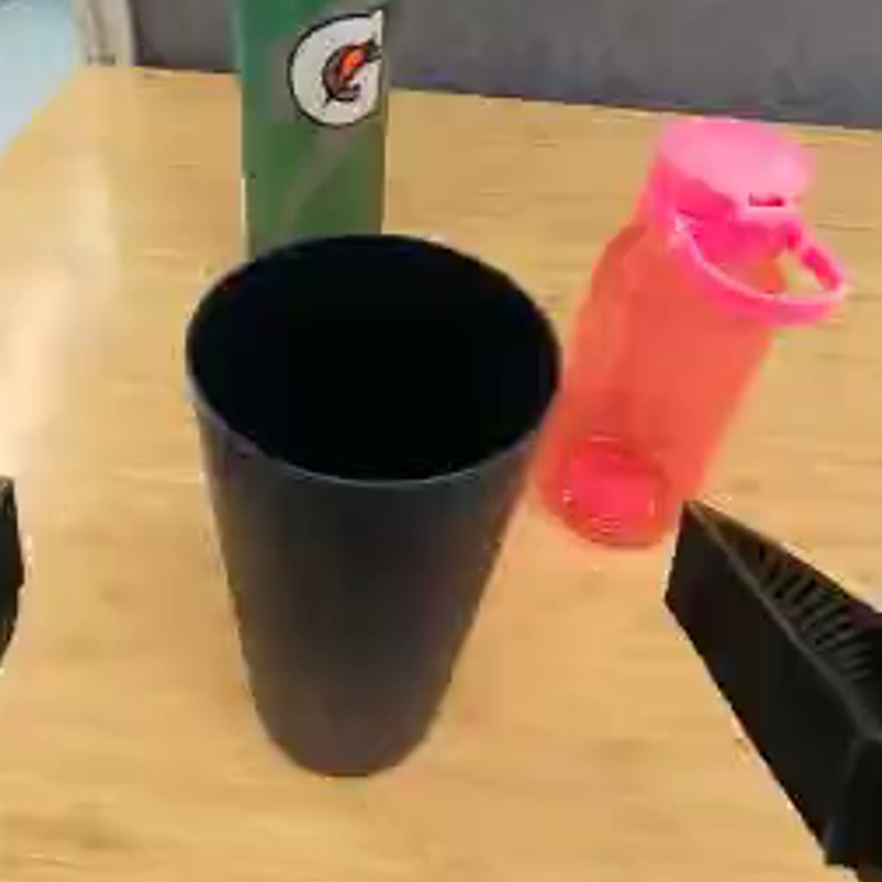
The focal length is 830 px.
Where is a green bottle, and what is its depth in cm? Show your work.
Pixel: (313, 148)
Endpoints: (232, 50), (386, 50)
Apparent span = 386 - 232 = 154 px
Physical span: about 7.1 cm
Distance = focal length * physical span / apparent span = 830 * 7.1 / 154 = 38.3 cm
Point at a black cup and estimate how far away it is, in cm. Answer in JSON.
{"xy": [372, 540], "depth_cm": 18.4}
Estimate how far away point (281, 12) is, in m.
0.36
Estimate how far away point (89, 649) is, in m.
0.31
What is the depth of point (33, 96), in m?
2.21
